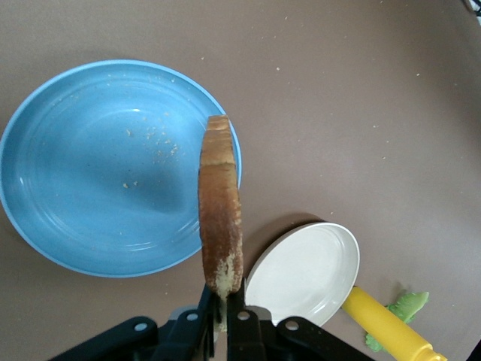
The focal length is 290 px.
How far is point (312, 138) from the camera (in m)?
0.37
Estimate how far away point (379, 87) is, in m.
0.39
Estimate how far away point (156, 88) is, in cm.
25.3
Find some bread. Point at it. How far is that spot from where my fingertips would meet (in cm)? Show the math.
Where the fingertips would meet: pixel (224, 294), depth: about 16.4 cm
Bread: pixel (220, 213), depth: about 11.6 cm
Forward = object depth - fingertip depth = 11.6 - 16.4 = -4.8 cm
Right of the fingertips: about 0.1 cm
Down from the fingertips: about -5.0 cm
Distance = sqrt(forward^2 + right^2 + down^2) = sqrt((-4.8)^2 + 0.1^2 + (-5.0)^2) = 6.9 cm
